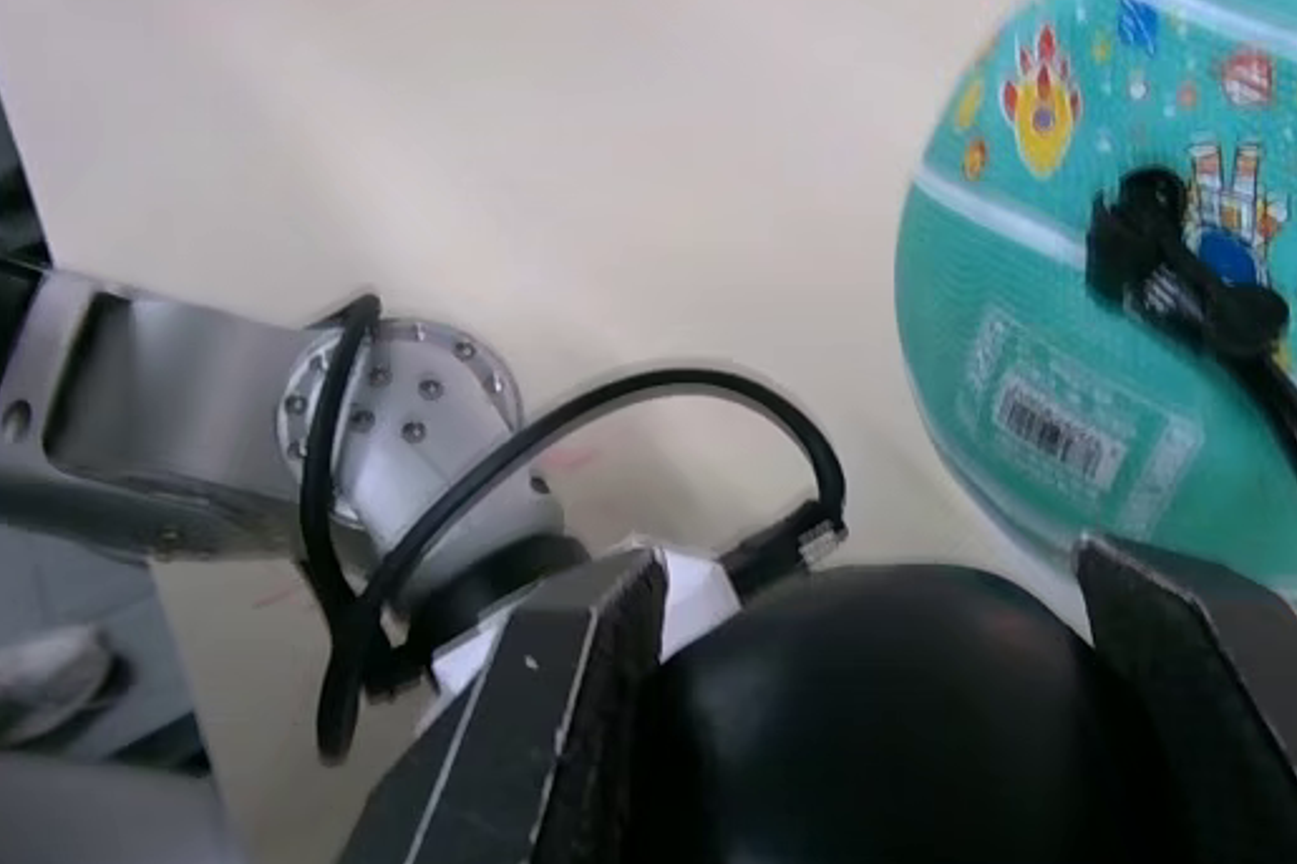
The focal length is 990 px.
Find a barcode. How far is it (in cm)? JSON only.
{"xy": [1033, 421], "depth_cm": 23.5}
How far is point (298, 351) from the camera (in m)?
0.24
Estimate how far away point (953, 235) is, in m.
0.24
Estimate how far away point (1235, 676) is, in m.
0.07
